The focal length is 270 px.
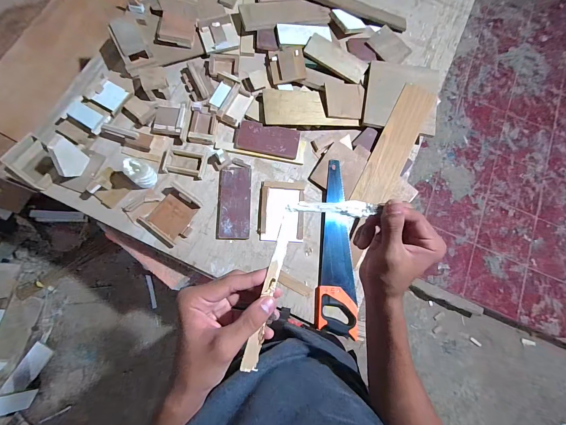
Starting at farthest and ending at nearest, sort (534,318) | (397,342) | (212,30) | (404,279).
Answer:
(534,318) → (212,30) → (397,342) → (404,279)

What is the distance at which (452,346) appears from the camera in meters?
1.448

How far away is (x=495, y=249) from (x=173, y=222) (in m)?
1.626

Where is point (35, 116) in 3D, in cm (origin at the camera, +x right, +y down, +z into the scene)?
(-109.1, -42.4, 119.2)

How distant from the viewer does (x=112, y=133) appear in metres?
0.830

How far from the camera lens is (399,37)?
1.052 meters

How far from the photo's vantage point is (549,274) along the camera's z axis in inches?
57.43

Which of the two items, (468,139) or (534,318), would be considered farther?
(468,139)

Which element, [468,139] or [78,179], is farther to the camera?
[468,139]

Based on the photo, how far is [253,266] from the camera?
79.7 cm

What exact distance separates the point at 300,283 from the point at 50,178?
0.788 metres

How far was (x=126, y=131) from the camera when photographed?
0.838 meters

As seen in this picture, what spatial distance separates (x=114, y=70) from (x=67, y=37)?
0.532 meters

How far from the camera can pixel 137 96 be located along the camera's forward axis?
0.859 m

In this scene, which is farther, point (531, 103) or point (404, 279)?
point (531, 103)

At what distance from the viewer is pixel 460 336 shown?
1.451 metres

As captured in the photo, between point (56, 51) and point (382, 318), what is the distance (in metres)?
1.591

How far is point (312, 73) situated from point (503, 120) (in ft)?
4.979

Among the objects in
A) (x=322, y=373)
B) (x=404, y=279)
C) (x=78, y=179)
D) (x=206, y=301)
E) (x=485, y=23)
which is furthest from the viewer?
(x=485, y=23)

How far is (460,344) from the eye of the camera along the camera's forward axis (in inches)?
56.96

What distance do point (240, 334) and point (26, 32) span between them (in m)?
1.514

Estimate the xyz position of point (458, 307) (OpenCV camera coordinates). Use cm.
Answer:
(93.6, 50.5, 143.6)

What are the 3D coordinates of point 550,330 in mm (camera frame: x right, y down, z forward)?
(1374, 607, 1389)
